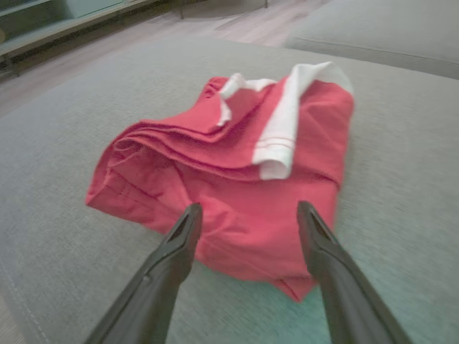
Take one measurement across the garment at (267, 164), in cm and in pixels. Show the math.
True span ≈ 12.2 cm
Edges: (151, 120), (338, 191)
Apparent span = √((338 − 151)² + (191 − 120)²) = 200 px
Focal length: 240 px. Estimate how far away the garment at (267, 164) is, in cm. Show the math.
Depth = focal length × true span ÷ apparent span = 240 × 12.2 ÷ 200 = 14.6 cm
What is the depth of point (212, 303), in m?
0.140
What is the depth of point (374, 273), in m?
0.134
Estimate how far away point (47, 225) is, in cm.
19.9
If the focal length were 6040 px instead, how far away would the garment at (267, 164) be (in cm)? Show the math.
Depth = focal length × true span ÷ apparent span = 6040 × 12.2 ÷ 200 = 368.4 cm
